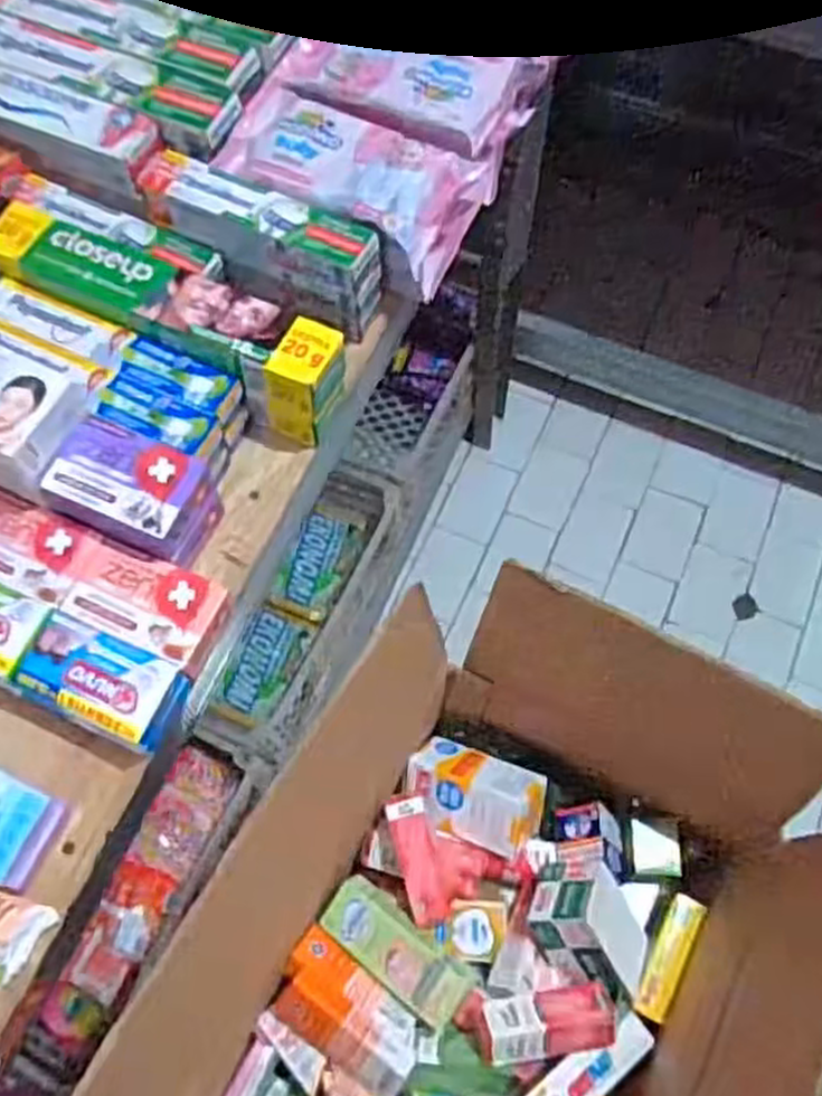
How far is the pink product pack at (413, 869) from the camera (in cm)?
69.7
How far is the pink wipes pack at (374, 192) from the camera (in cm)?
65.9
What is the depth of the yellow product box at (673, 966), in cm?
69.5
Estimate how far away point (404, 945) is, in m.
0.66
